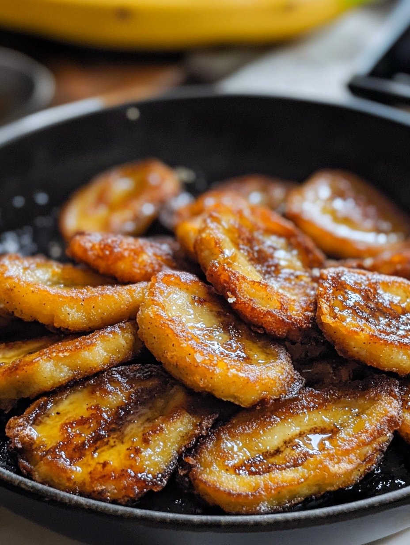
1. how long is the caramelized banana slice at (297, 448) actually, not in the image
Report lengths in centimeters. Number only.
6.2
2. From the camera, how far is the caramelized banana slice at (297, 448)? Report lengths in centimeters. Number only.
24.6
